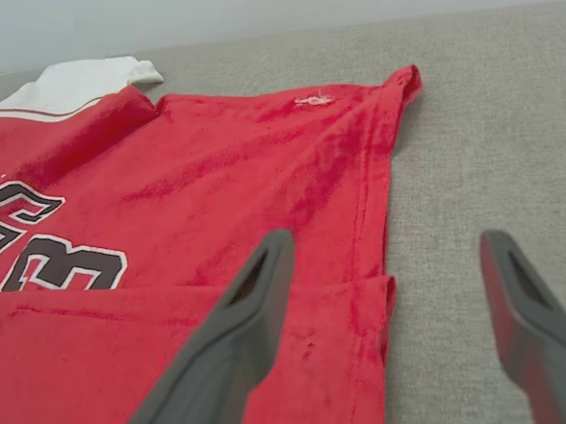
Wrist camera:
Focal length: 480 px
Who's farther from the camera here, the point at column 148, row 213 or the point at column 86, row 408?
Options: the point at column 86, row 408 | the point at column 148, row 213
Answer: the point at column 148, row 213
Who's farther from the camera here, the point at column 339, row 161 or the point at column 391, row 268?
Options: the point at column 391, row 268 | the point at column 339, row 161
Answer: the point at column 339, row 161
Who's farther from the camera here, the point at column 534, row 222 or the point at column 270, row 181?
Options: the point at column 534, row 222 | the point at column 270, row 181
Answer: the point at column 270, row 181
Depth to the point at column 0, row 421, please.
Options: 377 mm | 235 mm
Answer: 235 mm
